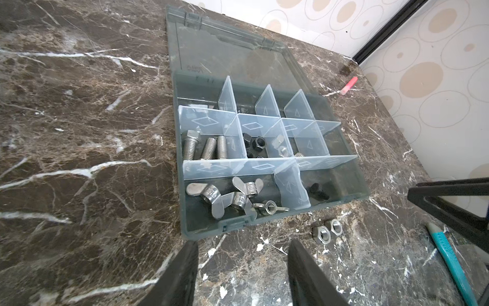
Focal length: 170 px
[request] Required end-effector translation to the bolt at (191, 135)?
[reply] left by 6 cm, up by 1 cm and forward by 15 cm
[request] How big is the sideways gap from the hand to the silver nut at (321, 235), and which way?
[reply] right by 13 cm
[request] The grey organizer box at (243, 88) — how far ahead of the fingertips along the approach axis?
[reply] 23 cm
[request] Going 27 cm along the direction the fingers point: short of the silver nut at (321, 235) still? Write 1 for yes and 0 for no.
[reply] 0
[request] What would it take, sideways and vertically, for the arm to point at the grey organizer box?
[reply] right by 0 cm and up by 5 cm
